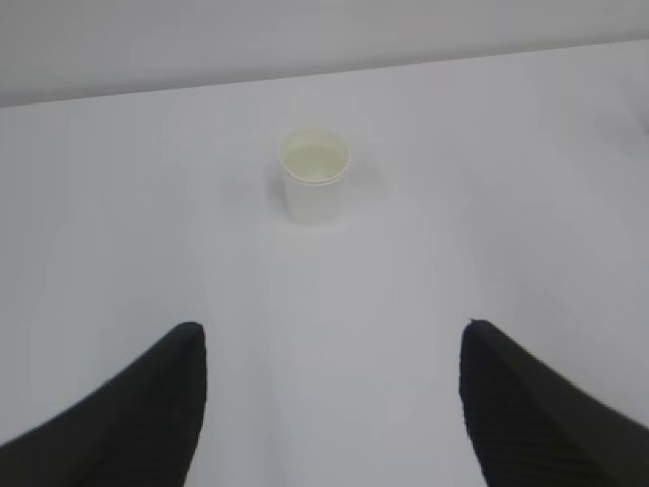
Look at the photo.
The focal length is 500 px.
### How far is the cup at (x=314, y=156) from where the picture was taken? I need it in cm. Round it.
51 centimetres

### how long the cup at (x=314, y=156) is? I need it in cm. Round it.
10 centimetres

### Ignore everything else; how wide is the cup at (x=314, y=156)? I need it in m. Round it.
0.06 metres

